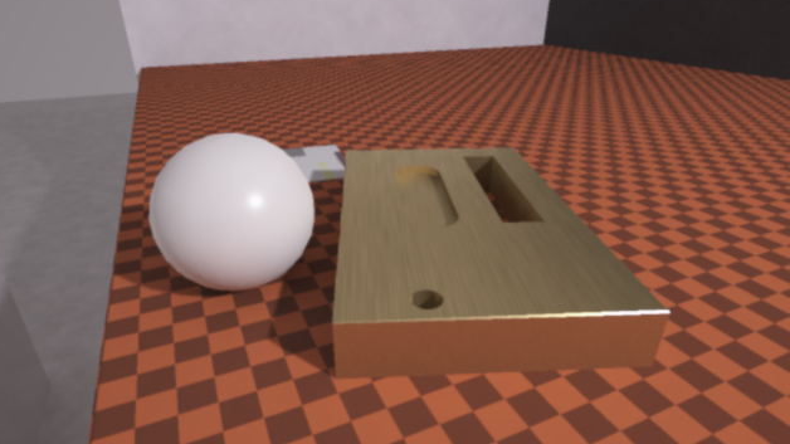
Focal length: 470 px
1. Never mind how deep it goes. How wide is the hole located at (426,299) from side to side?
13 mm
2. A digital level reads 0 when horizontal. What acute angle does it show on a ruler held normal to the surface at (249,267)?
17 degrees
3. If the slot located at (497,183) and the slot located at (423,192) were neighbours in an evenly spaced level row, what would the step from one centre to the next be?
47 mm
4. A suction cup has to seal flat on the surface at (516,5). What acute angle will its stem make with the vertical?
90 degrees
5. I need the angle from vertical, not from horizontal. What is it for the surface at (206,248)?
0 degrees
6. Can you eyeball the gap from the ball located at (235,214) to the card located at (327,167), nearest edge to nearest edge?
97 mm
